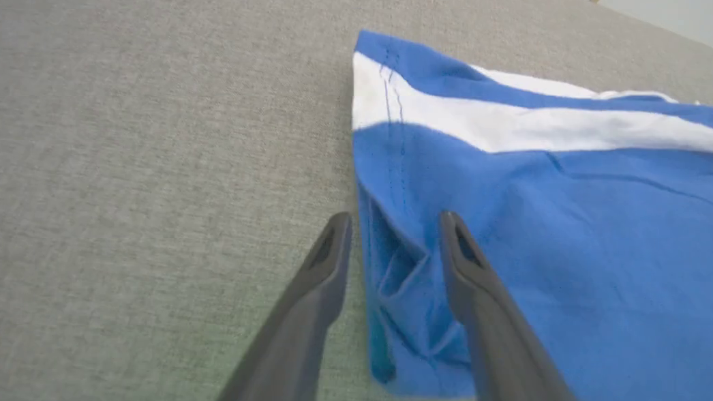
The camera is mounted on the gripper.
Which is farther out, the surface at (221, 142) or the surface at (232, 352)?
The surface at (221, 142)
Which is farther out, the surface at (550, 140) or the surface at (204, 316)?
The surface at (550, 140)
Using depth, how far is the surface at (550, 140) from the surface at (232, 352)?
6.0 in
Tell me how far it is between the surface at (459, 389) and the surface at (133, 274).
4.6 in
